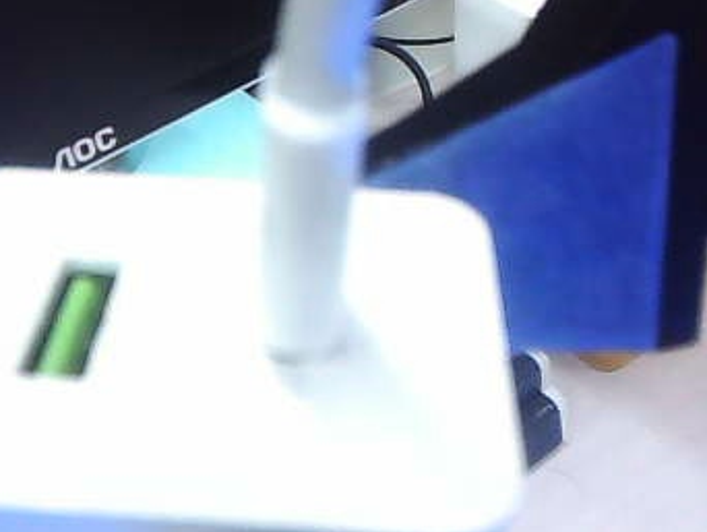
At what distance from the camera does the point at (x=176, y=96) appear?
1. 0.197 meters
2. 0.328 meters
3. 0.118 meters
2
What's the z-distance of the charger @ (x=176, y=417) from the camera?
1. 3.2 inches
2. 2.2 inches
2
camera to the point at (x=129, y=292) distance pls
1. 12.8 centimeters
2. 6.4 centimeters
2
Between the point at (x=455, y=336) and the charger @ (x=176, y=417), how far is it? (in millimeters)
19 millimeters
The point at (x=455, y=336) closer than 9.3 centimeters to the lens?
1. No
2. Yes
2
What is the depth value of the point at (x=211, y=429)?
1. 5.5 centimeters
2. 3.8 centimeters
1
